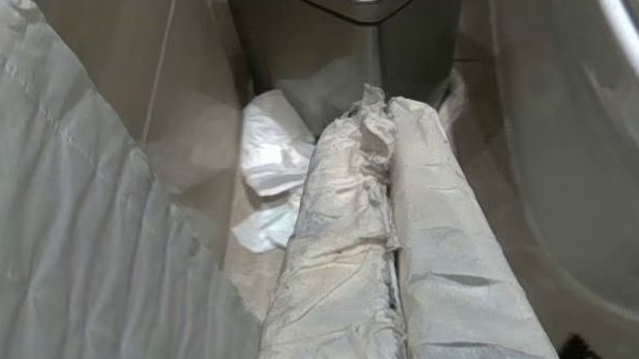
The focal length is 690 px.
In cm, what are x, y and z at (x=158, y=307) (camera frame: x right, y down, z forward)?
(-7.3, 5.8, 31.4)

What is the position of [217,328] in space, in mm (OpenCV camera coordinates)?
(-60, 87, 403)

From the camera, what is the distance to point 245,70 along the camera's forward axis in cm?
84.2

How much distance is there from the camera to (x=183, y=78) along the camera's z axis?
626 mm

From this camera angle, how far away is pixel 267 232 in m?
0.777

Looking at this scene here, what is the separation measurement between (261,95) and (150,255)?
524 mm

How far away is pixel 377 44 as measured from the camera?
609 mm

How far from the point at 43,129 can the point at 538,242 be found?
2.133ft

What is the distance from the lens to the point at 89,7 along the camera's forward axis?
1.444 feet

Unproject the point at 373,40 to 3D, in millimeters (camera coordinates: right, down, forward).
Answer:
(47, -121, 602)

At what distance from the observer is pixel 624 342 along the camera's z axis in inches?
27.22

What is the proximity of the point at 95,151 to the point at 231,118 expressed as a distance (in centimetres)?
55.1

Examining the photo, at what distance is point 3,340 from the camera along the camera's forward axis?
20.0cm

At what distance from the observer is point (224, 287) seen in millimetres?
420

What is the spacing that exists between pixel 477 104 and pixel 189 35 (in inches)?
15.56

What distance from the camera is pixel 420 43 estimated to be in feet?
2.174

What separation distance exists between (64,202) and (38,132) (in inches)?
1.07
